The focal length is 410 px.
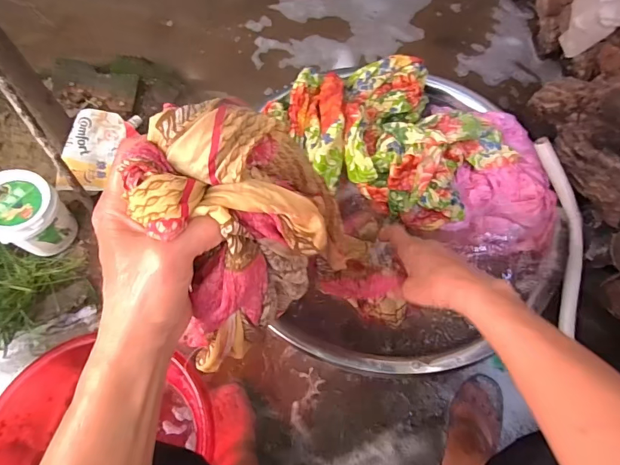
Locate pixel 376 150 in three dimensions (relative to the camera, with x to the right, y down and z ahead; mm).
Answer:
(122, -150, 749)

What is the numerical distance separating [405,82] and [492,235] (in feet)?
1.103

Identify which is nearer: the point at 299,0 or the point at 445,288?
the point at 445,288

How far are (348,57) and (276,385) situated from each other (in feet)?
2.892

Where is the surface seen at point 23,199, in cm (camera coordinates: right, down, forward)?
(-51.6, -5.9, 73.3)

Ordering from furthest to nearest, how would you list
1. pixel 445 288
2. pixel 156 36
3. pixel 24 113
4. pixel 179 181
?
pixel 156 36
pixel 24 113
pixel 445 288
pixel 179 181

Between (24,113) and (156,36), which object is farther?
(156,36)

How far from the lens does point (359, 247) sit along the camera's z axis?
2.435 feet

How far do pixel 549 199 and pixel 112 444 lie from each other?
2.494 feet

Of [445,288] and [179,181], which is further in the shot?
[445,288]

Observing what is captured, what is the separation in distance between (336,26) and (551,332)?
110.4 cm

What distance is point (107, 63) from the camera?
1.070 metres

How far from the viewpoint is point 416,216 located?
29.92 inches

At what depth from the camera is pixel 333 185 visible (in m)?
0.734

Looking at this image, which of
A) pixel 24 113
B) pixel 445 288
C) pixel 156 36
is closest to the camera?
pixel 445 288

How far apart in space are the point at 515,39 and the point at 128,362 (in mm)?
1305

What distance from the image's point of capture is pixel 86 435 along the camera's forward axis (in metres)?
0.229

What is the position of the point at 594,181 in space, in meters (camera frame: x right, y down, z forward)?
(0.473, -0.085, 0.677)

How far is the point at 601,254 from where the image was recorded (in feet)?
2.428

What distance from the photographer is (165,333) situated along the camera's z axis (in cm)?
24.2

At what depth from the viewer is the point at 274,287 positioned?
1.030 ft

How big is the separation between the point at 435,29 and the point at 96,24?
941 millimetres

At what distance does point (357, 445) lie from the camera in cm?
72.2
